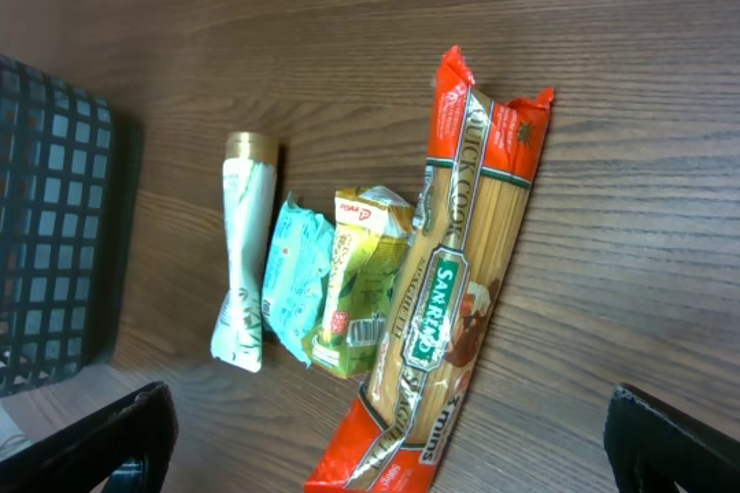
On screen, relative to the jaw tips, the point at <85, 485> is lower.
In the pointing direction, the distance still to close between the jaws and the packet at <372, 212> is 215 millimetres.
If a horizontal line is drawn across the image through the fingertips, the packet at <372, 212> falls above it.
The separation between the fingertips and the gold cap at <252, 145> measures 349 millimetres.
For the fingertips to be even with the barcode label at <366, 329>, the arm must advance 198 millimetres.
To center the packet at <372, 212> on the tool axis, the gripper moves 12 millimetres to the left and 36 millimetres down.
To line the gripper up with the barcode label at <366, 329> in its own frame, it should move 17 millimetres to the left and 120 millimetres down.
